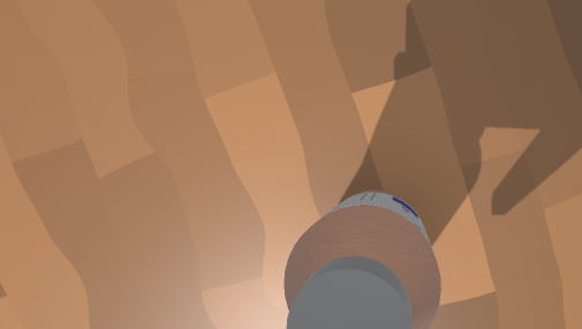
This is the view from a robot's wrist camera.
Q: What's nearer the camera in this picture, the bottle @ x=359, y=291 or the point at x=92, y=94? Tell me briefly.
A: The bottle @ x=359, y=291 is closer to the camera.
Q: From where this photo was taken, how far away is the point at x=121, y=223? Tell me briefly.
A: That's 23.8 cm.
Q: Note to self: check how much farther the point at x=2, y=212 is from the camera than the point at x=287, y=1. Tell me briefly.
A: 4.1 cm more distance.
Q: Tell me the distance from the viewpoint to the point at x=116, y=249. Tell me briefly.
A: It's 23.9 cm away.
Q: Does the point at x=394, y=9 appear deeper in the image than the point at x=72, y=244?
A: no
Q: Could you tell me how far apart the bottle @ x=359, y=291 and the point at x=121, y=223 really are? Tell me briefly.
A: I get 17.5 cm.
